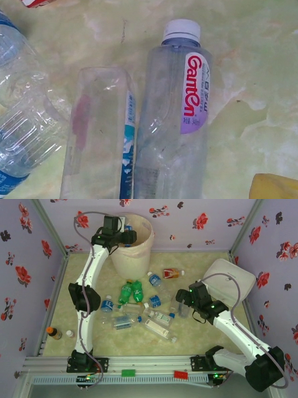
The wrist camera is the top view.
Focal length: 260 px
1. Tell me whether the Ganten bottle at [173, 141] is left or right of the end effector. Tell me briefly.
Right, that's it.
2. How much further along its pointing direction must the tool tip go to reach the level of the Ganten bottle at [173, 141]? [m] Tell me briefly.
Still 0.087 metres.
